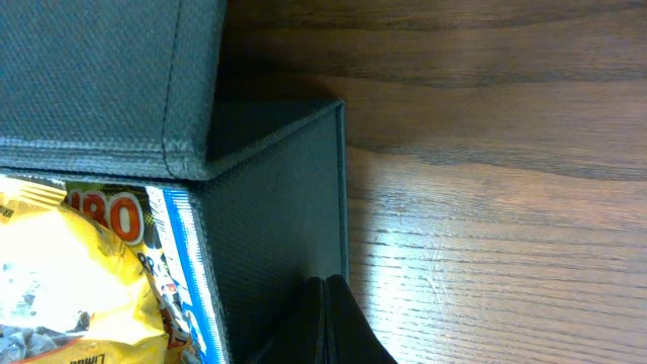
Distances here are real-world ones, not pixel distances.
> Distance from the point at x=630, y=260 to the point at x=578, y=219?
2.1 centimeters
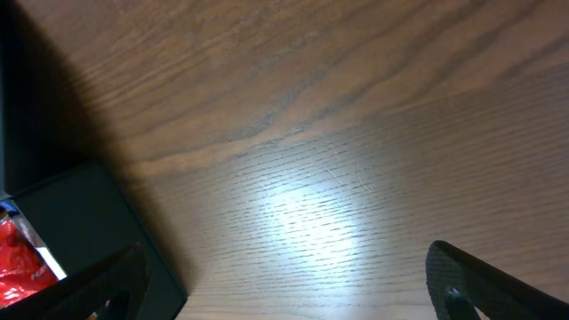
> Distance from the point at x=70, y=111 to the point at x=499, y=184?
35.4 centimeters
